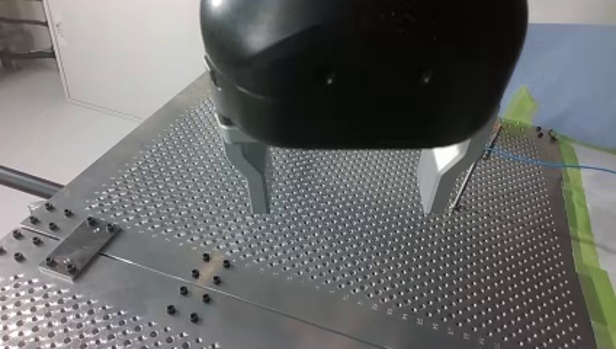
* **direct distance the green tape near (592, 290)–point (313, 275):** 17 inches
* **depth at point (549, 35):** 52 inches
* **the green tape near (592, 290) depth:** 26 inches
* **3D dist point (58, 259) to point (561, 90):** 50 inches
* **point (31, 288) camera distance:** 21 inches
* **point (561, 90) camera distance:** 49 inches
